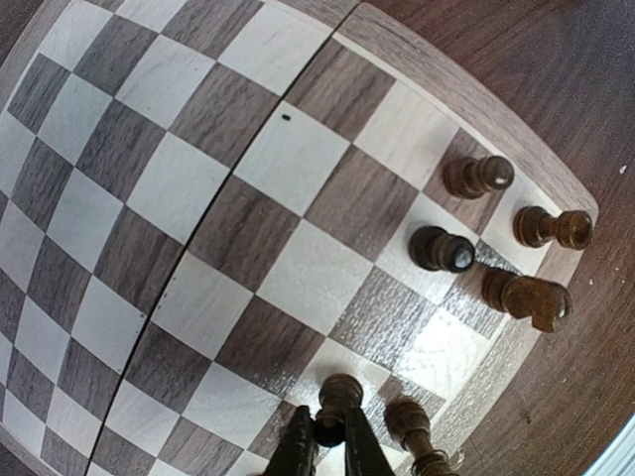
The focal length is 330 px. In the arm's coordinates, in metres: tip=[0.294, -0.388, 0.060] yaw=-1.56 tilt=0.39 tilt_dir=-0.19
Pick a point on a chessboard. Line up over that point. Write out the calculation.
Chessboard: at (221, 168)
Going straight down, the gripper lands at: (330, 420)
Gap right in the image ≈ -0.035 m
Gap up in the image ≈ 0.078 m
Image right, in the arm's axes = (cos(yaw), sin(yaw)) = (cos(-1.56), sin(-1.56)) = (0.011, -1.000)
Image up, in the arm's axes = (-sin(yaw), cos(yaw)) = (1.000, 0.011)
Move = gap right · image right + gap up · image up = -0.035 · (0.011, -1.000) + 0.078 · (1.000, 0.011) = (0.078, 0.036) m
New position = tip + move = (0.294, -0.388) + (0.078, 0.036) = (0.372, -0.352) m
Distance to move = √(0.078² + 0.036²) = 0.086 m
Already lined up (within 0.02 m)? 0.086 ≥ 0.02, so no
